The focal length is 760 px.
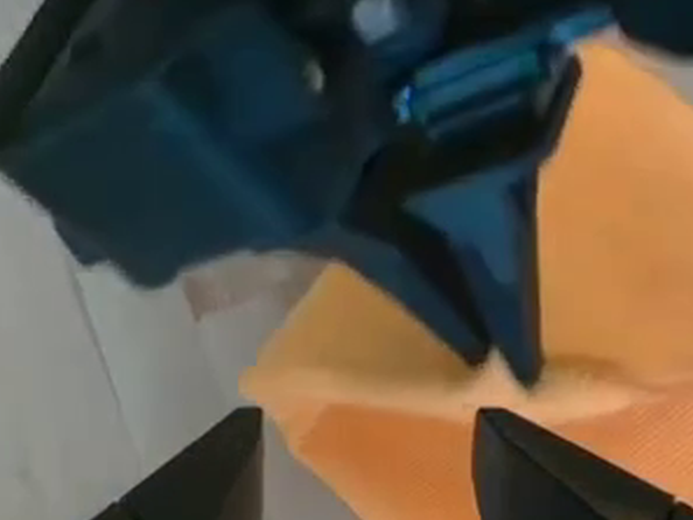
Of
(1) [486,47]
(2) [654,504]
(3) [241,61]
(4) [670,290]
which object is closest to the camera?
(2) [654,504]

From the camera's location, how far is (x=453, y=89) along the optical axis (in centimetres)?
15.3

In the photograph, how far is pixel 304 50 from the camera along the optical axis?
97 millimetres

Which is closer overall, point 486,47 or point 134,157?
point 134,157

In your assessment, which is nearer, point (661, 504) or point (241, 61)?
point (661, 504)

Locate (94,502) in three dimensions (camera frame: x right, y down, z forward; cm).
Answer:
(-10.3, 9.9, 29.8)

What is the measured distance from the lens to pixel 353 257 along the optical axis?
17.9cm

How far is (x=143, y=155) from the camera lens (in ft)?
0.34

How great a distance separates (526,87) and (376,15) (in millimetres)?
47

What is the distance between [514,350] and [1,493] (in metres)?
0.23

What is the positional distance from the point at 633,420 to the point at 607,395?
57 millimetres

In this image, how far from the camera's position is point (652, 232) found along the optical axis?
0.28m

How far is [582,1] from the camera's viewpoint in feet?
0.46

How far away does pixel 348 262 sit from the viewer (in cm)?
18.0

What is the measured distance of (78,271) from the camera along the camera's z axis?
33.5cm

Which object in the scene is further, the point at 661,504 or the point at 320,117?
the point at 320,117

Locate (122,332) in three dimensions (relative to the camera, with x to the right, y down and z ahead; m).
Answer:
(-0.097, 0.031, 0.322)

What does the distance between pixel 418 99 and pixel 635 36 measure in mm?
44

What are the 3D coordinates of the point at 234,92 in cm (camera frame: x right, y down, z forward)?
(-1.4, -2.1, 9.8)

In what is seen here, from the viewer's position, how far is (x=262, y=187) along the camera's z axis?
0.11 meters

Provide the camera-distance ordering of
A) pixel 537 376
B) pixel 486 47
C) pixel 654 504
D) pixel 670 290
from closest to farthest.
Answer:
pixel 654 504 < pixel 486 47 < pixel 537 376 < pixel 670 290

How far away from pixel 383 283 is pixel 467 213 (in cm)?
3.0

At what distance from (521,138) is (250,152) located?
2.56 inches
